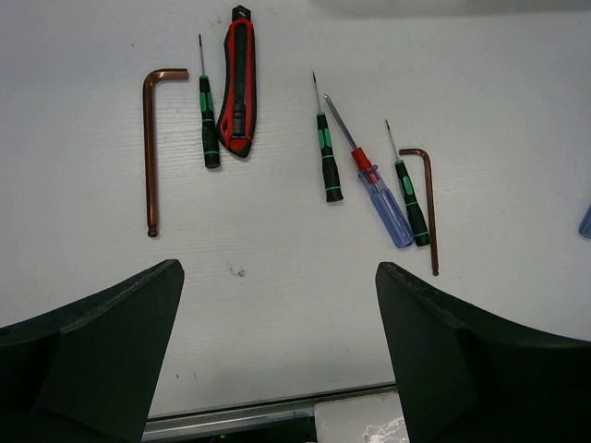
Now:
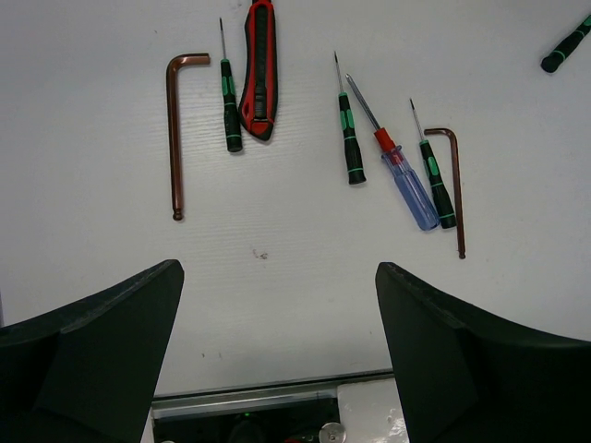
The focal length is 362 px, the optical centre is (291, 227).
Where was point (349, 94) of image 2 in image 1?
[327, 113]
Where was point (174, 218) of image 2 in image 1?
[149, 234]
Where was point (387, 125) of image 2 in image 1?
[363, 144]
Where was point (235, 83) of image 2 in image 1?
[213, 99]
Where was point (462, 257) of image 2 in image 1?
[435, 273]
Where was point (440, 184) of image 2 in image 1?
[414, 203]
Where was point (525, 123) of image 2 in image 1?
[493, 145]
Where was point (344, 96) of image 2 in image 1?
[322, 115]
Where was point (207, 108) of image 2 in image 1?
[184, 123]
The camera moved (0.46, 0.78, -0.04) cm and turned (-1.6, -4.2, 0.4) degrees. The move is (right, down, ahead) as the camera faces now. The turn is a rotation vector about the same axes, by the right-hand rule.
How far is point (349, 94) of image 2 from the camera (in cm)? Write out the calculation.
Same point in image 1: (327, 113)
Lens distortion: small
With the camera's turn undone = (327, 113) rotated by (1.6, 4.2, -0.4) degrees = (354, 100)
Disparity in y = 100 - 94 = 6 px, too small to triangulate
Estimated depth ≈ 39.2 cm
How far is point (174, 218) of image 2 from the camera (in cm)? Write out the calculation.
Same point in image 1: (149, 234)
Lens distortion: small
With the camera's turn undone = (149, 234) rotated by (1.6, 4.2, -0.4) degrees = (179, 225)
Disparity in y = 225 - 218 = 7 px, too small to triangulate
Estimated depth ≈ 38.2 cm
